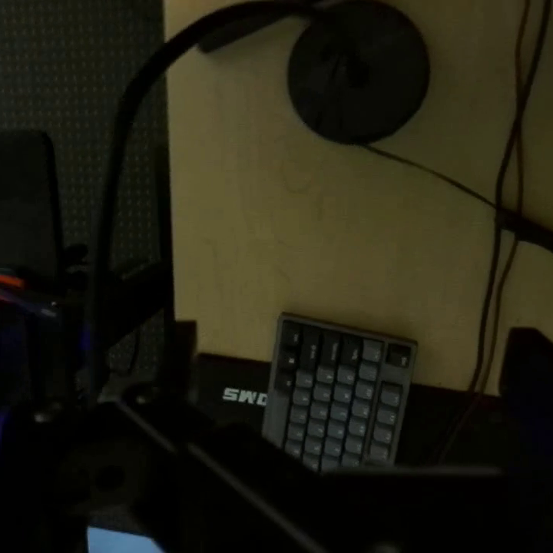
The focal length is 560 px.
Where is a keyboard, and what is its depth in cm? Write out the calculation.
Pixel: (339, 367)
Opposite edges: (269, 385), (404, 412)
Apparent size = sqrt((404 - 269)^2 + (412 - 385)^2) = 138 px
Real size ≈ 13.0 cm
Distance from the camera = focal length * real size / apparent size = 560 * 13.0 / 138 = 52.8 cm
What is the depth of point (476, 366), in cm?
53.2
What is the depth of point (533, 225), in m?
0.49
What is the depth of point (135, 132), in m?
1.35
